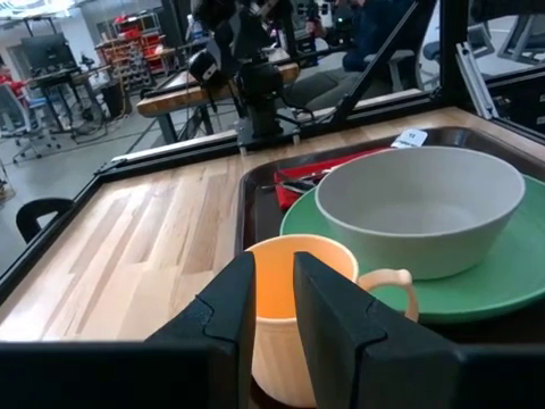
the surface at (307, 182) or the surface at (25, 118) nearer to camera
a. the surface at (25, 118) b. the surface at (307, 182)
b
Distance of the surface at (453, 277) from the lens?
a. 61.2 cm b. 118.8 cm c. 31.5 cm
c
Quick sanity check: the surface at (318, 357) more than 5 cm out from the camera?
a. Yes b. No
a
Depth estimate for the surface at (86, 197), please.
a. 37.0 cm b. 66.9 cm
b
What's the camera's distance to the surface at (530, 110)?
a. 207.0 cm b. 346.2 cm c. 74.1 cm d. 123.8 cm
c
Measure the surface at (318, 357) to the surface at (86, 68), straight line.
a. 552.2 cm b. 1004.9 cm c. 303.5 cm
a
